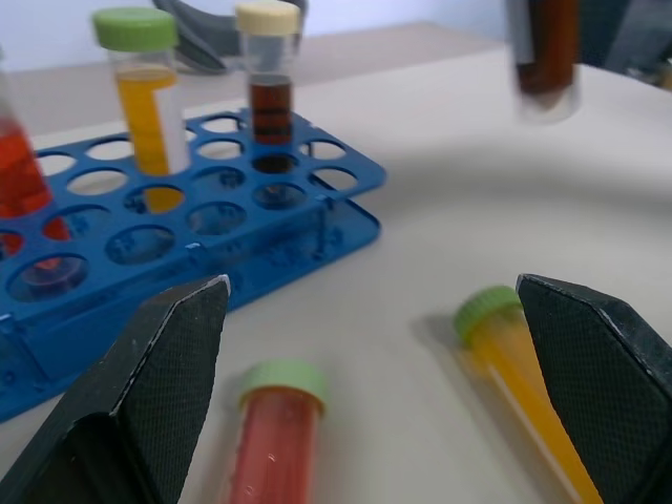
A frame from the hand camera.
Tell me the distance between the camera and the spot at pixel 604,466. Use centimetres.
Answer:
7.0
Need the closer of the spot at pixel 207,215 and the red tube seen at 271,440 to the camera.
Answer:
red tube seen at 271,440
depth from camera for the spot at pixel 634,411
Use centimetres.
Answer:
6.3
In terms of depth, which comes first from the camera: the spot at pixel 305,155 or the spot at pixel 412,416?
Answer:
spot at pixel 412,416
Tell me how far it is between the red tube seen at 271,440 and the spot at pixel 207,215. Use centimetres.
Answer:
11.0
